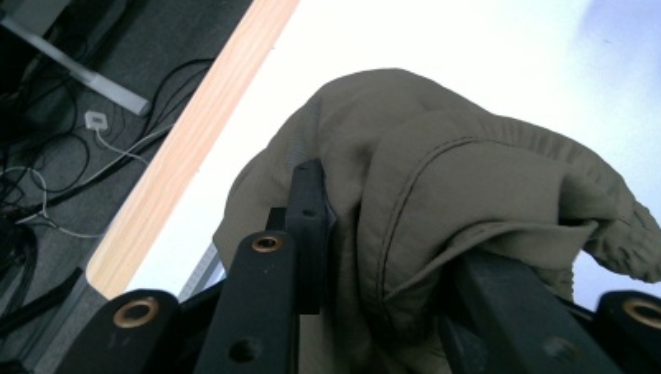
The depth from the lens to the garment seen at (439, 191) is 0.08 m.
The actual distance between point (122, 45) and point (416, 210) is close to 1.85 m.
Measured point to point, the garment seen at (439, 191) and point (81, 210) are 1.57 m apart.
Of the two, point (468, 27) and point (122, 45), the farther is point (122, 45).
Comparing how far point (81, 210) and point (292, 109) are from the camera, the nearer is point (292, 109).
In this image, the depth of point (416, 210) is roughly 0.08 m.
